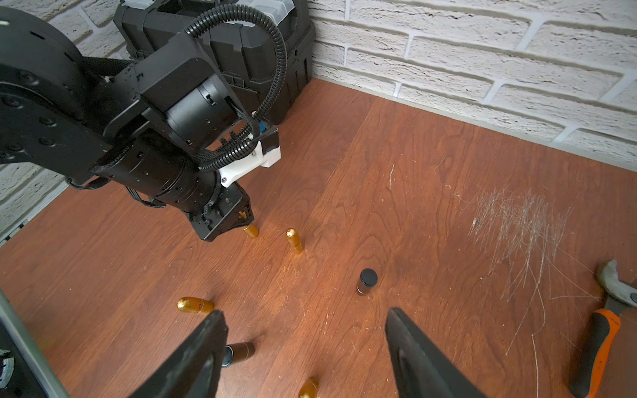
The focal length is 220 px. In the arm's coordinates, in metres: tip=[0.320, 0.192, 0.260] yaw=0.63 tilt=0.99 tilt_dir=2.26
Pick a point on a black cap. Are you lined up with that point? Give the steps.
Black cap: at (368, 274)
Where the gripper would land if lowered straight down: (327, 332)
Error right in the image ≈ 0.053 m
Error up in the image ≈ 0.056 m
Image right, in the arm's axes = (cos(yaw), sin(yaw)) = (cos(0.63), sin(0.63)) = (0.808, 0.589)
Image up, in the arm's axes = (-sin(yaw), cos(yaw)) = (-0.589, 0.808)
Move = error right × image right + error up × image up = 0.053 × (0.808, 0.589) + 0.056 × (-0.589, 0.808) = (0.010, 0.076) m
Goal = tip + move = (0.320, 0.192) + (0.010, 0.076) = (0.330, 0.268) m
Length of the move = √(0.010² + 0.076²) = 0.077 m
Lined up (within 0.02 m)? 0.077 ≥ 0.02, so no
